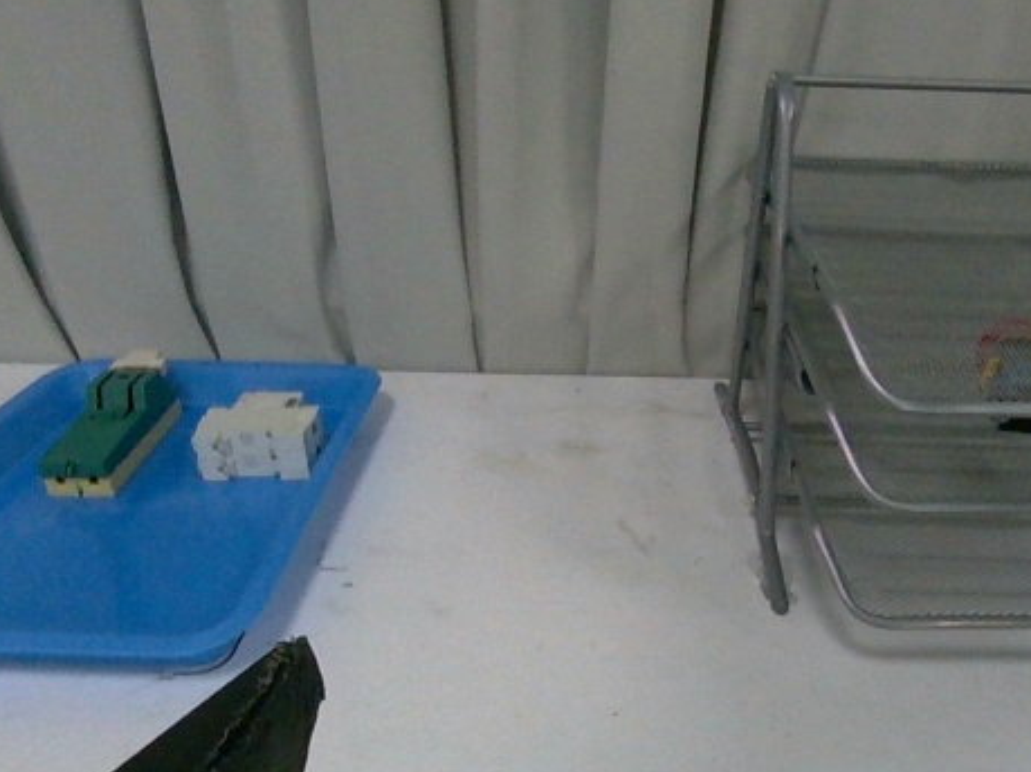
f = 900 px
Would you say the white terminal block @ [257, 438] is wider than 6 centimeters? Yes
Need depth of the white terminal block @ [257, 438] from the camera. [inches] 23.4
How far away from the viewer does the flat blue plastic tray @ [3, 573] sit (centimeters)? 51.9
